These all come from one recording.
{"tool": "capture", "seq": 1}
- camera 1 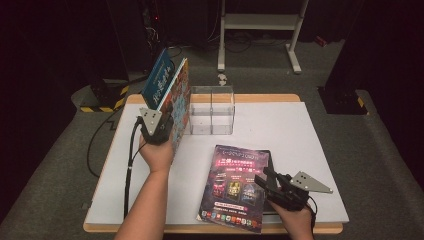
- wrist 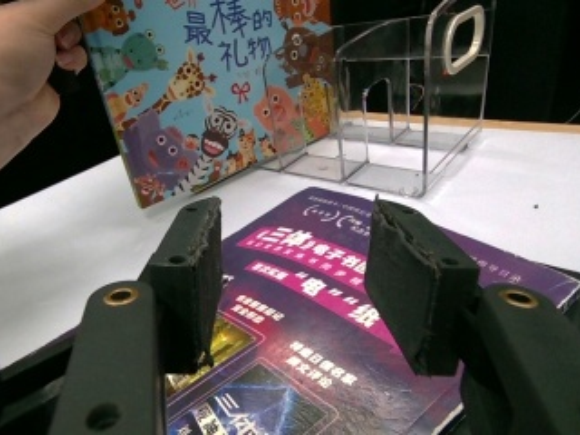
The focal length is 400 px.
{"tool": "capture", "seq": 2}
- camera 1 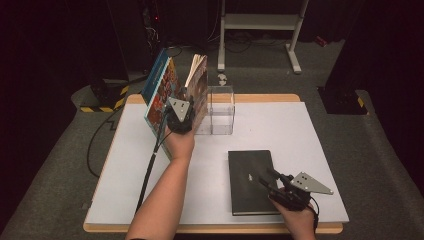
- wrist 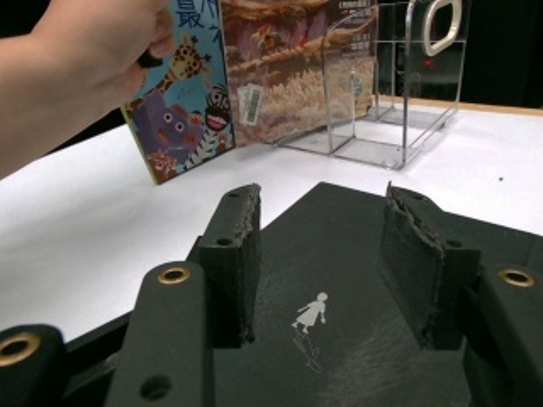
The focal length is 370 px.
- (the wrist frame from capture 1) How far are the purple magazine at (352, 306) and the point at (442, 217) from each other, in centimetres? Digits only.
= 16.6
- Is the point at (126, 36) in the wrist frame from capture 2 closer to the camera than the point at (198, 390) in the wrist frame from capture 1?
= Nope
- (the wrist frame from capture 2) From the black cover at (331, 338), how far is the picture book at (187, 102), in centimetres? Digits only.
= 31.2
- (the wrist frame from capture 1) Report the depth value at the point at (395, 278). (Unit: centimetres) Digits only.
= 9.1
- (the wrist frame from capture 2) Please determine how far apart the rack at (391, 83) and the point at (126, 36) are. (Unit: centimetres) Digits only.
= 30.8
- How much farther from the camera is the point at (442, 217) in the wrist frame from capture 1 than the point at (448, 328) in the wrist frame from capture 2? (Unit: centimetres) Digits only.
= 24.4
